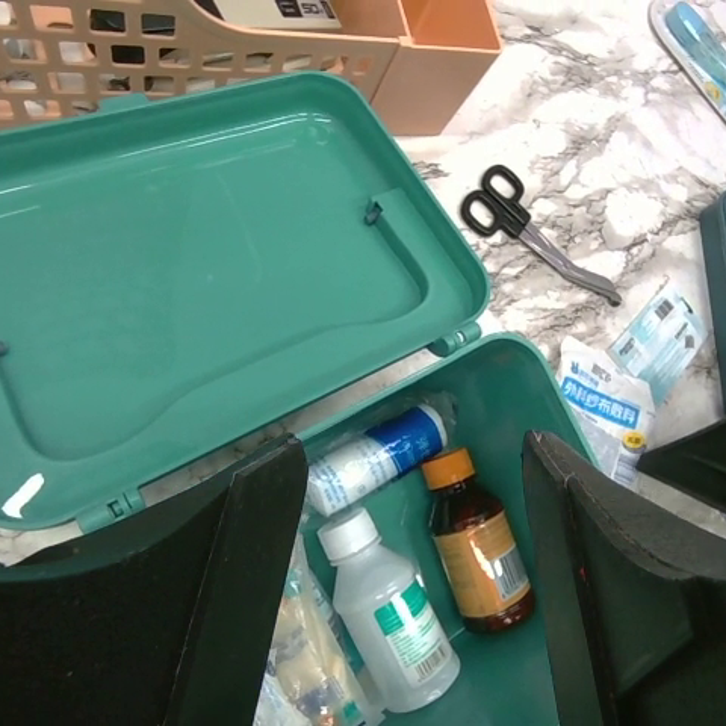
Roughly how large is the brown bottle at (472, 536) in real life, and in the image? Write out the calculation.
Real size ≈ 10.0 cm
Edges: (443, 452), (505, 628)
Size in pixels = √((505 − 443)² + (628 − 452)²) = 187 px
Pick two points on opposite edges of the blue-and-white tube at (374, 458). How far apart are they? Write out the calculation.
Real size ≈ 2.8 cm
Edges: (361, 436), (387, 481)
Size in pixels = √((387 − 361)² + (481 − 436)²) = 52 px
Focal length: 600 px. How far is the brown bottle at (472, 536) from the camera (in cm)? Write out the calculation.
Distance = focal length × real size ÷ size in pixels = 600 × 10.0 ÷ 187 = 32.1 cm
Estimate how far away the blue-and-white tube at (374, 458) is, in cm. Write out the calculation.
Distance = focal length × real size ÷ size in pixels = 600 × 2.8 ÷ 52 = 32.3 cm
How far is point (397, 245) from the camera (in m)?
0.291
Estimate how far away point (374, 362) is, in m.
0.245
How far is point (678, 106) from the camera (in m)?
0.552
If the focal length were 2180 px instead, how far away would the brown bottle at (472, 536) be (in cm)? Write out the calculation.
Distance = focal length × real size ÷ size in pixels = 2180 × 10.0 ÷ 187 = 116.6 cm
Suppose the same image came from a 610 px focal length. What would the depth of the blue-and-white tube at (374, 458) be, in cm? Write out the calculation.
Distance = focal length × real size ÷ size in pixels = 610 × 2.8 ÷ 52 = 32.8 cm
